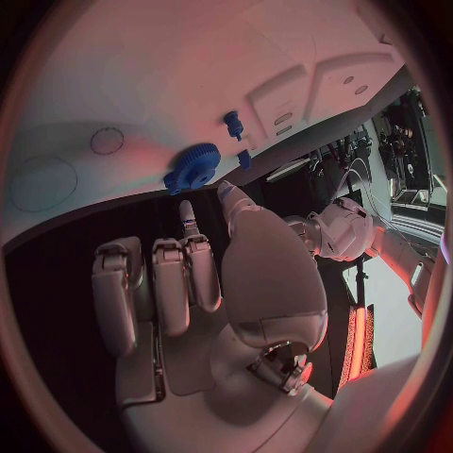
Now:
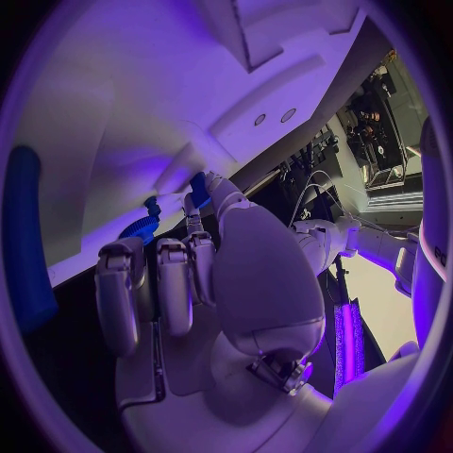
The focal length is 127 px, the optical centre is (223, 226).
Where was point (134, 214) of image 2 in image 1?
[208, 127]
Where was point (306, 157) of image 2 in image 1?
[342, 149]
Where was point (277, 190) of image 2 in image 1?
[303, 180]
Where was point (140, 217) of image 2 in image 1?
[208, 137]
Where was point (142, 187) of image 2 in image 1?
[243, 86]
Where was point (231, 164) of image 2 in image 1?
[302, 119]
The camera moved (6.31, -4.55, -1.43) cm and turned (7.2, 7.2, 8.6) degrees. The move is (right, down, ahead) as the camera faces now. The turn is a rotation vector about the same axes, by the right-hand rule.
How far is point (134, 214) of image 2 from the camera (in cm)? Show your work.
Same point in image 1: (208, 127)
Lens distortion: too large to triangulate
Depth by eye ≈ 12.2 cm
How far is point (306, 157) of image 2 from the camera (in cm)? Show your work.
Same point in image 1: (342, 149)
Lens distortion: too large to triangulate
Depth by eye ≈ 60.6 cm
